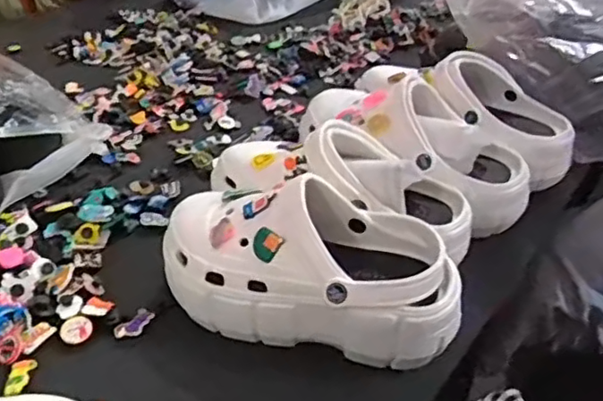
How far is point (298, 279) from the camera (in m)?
0.451
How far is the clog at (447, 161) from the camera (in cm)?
65.1
